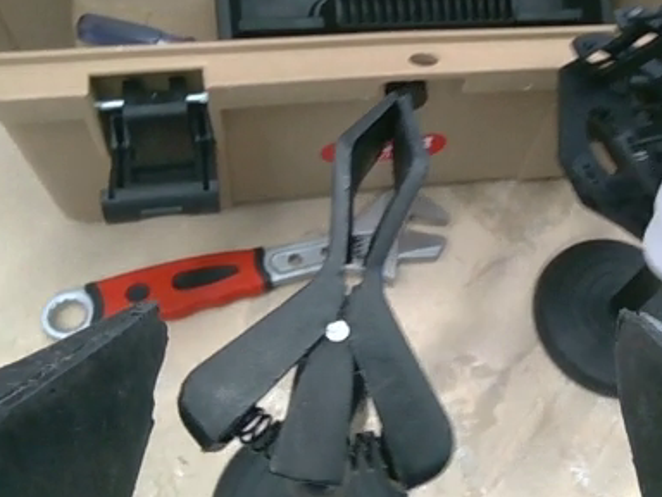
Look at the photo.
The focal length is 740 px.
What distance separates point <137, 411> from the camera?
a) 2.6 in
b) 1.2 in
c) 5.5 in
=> c) 5.5 in
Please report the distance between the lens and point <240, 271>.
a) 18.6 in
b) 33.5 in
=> a) 18.6 in
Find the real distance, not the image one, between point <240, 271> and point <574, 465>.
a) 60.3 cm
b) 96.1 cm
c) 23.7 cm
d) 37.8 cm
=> c) 23.7 cm
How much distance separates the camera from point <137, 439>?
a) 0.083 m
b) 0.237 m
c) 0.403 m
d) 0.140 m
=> d) 0.140 m
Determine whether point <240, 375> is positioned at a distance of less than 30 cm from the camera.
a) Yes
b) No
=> a) Yes
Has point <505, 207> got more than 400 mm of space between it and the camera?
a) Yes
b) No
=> a) Yes
